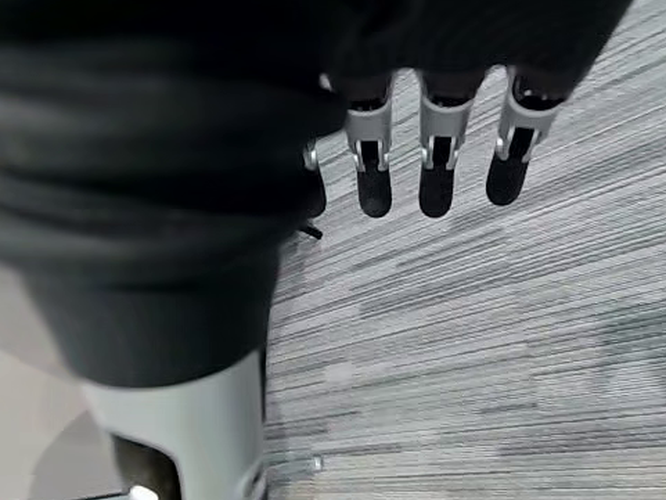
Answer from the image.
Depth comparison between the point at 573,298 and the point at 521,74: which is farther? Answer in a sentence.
I think the point at 573,298.
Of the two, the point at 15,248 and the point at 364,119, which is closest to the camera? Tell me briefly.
The point at 15,248.
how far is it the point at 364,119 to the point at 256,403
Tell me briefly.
Estimated: 9.7 cm.
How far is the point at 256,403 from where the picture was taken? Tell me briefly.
Roughly 8.0 cm from the viewpoint.
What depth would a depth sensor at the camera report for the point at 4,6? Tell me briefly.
4.7 cm or so.
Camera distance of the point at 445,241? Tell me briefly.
Roughly 73.3 cm from the viewpoint.
